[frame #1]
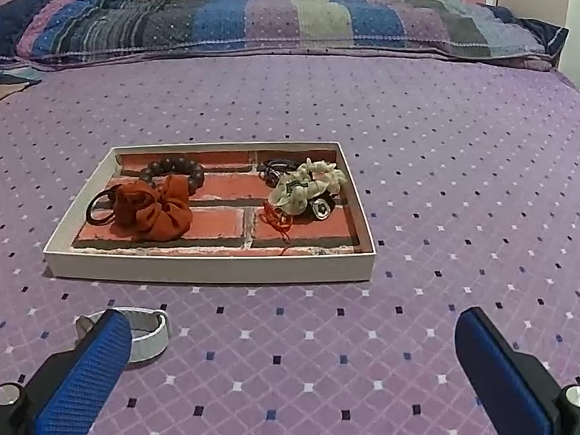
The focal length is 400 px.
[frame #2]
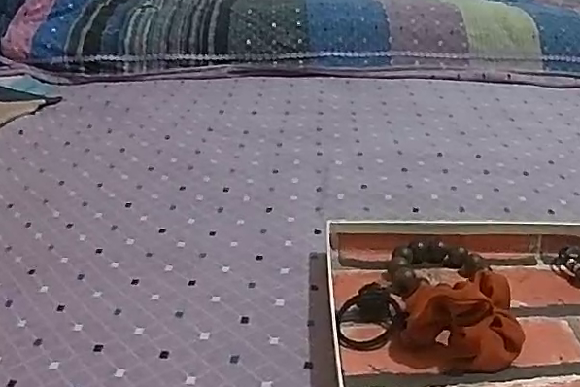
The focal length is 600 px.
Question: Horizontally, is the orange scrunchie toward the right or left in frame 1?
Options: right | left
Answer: left

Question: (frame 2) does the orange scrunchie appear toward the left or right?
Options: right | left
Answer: right

